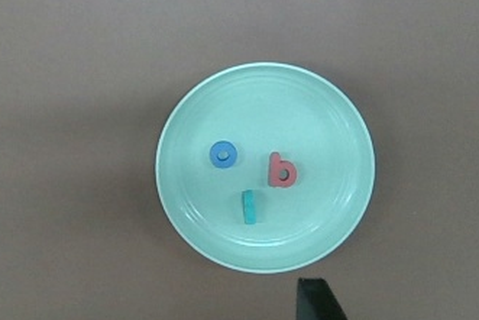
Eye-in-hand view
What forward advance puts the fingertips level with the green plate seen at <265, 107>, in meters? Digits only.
0.356
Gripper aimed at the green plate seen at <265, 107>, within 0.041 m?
no
